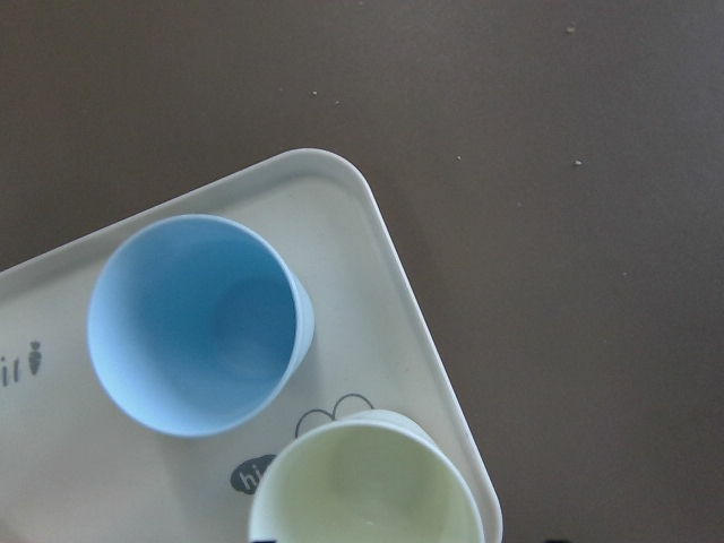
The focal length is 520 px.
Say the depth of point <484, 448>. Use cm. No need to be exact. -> 25 cm
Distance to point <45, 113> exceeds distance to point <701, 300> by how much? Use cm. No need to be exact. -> 4 cm
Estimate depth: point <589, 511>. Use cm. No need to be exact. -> 24 cm
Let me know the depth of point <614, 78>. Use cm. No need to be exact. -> 26 cm
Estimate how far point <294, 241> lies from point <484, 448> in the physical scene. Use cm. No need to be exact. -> 14 cm
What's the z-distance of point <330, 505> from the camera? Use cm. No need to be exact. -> 24 cm
